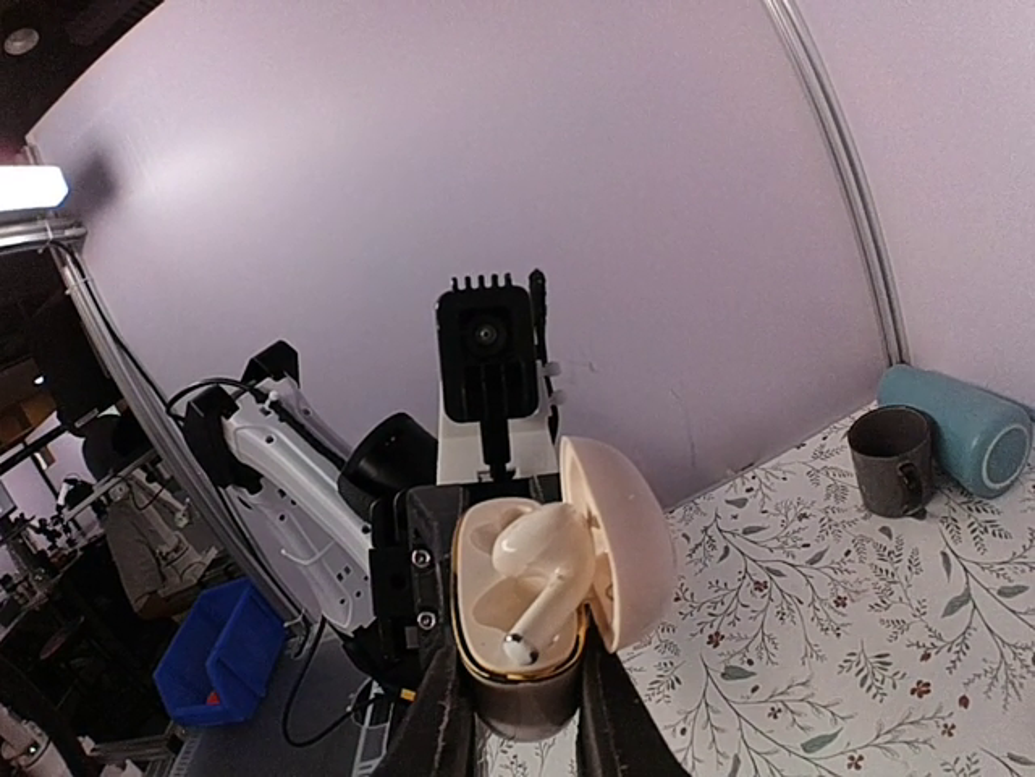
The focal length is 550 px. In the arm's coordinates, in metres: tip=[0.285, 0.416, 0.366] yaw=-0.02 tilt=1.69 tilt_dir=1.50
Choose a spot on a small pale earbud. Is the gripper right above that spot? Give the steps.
Small pale earbud: pixel (544, 549)
Going straight down, the gripper lands at: (526, 668)
Error right in the picture ≈ 0.013 m
Error up in the picture ≈ 0.004 m
Picture right, in the arm's axes = (cos(yaw), sin(yaw)) = (cos(-0.02), sin(-0.02)) = (1.000, -0.020)
Picture up, in the arm's axes = (-sin(yaw), cos(yaw)) = (0.020, 1.000)
Move = error right · picture right + error up · picture up = 0.013 · (1.000, -0.020) + 0.004 · (0.020, 1.000) = (0.013, 0.004) m
New position = tip + move = (0.285, 0.416) + (0.013, 0.004) = (0.298, 0.420) m
Distance to move = √(0.013² + 0.004²) = 0.014 m
Lined up (within 0.02 m)? 0.014 < 0.02, so yes
